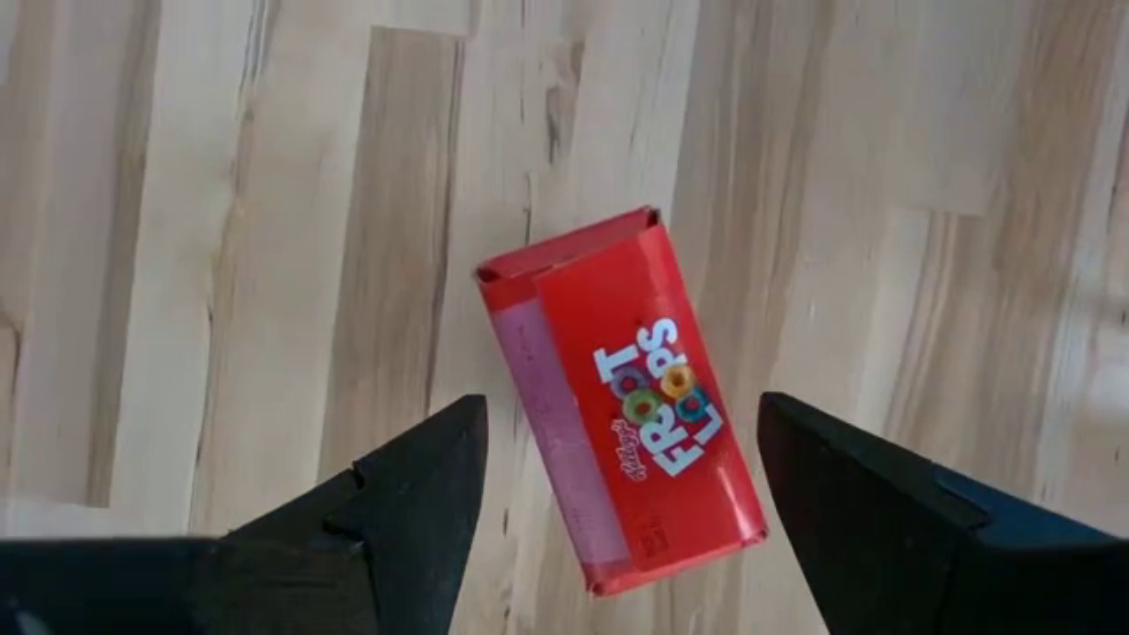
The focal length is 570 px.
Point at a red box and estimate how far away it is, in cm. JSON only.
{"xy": [590, 307], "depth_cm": 11.0}
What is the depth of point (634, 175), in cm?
23.6
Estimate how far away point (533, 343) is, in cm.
11.2
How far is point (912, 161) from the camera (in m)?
0.233
